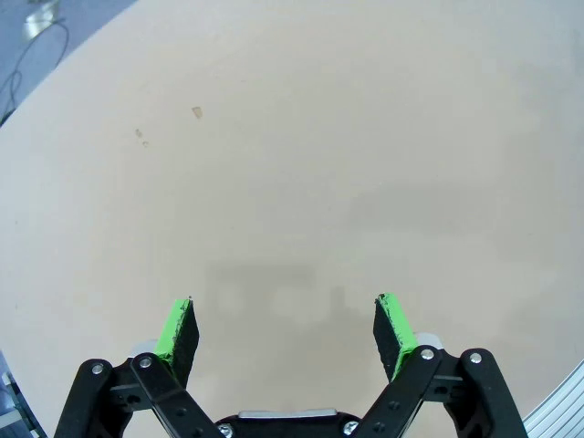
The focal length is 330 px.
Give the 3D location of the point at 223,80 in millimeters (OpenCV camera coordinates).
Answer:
(-56, -132, 277)

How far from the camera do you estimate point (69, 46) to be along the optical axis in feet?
3.651

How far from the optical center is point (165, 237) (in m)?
0.263

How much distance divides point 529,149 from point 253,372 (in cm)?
32.0

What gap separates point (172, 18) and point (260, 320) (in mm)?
318

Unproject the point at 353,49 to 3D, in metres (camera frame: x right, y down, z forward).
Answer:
(0.064, -0.163, 0.272)

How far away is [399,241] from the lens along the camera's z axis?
0.247m

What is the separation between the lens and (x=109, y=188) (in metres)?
0.274

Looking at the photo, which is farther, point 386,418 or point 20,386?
point 20,386

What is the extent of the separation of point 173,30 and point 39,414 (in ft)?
1.456

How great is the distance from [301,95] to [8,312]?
0.385 m

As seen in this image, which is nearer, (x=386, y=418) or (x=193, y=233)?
(x=386, y=418)

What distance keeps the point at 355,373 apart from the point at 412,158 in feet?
0.589

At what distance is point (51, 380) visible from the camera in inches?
10.06

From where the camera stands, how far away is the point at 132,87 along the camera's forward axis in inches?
11.24

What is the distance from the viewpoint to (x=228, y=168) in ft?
0.872

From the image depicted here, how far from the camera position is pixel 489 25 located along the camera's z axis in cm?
26.9

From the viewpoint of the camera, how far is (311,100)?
268mm

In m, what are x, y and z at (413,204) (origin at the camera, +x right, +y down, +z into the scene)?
(0.103, -0.017, 0.250)

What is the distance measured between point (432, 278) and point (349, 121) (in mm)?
144
